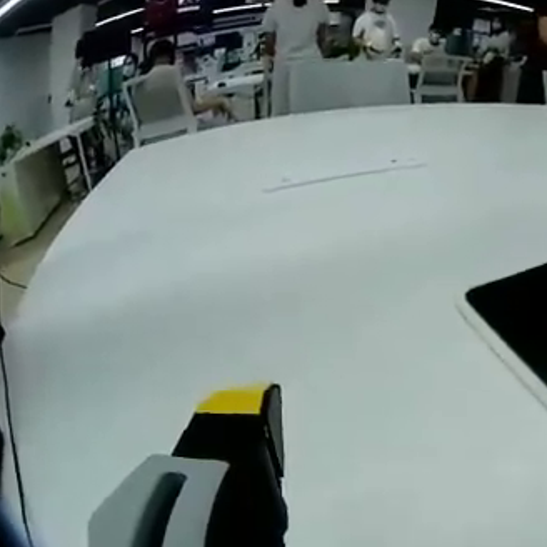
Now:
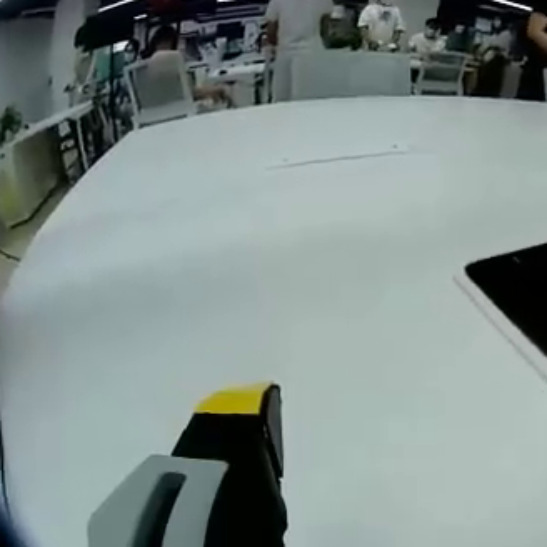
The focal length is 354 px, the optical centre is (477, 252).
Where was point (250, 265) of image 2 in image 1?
[253, 295]
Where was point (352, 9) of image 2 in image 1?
[349, 15]
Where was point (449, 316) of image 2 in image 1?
[450, 343]
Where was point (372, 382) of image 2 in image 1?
[376, 414]
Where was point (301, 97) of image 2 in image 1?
[300, 109]
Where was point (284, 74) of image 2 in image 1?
[282, 85]
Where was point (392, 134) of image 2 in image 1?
[392, 147]
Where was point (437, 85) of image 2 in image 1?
[437, 90]
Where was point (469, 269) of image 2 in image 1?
[470, 295]
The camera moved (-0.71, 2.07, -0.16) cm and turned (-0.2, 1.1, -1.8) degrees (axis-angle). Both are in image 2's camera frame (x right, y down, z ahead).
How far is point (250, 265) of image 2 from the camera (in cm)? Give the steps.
In image 1: (253, 295)
Lens distortion: too large to triangulate
Depth ≈ 29.2 cm
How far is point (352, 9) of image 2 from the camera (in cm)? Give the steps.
In image 1: (349, 15)
Lens distortion: too large to triangulate
Depth ≈ 392.0 cm
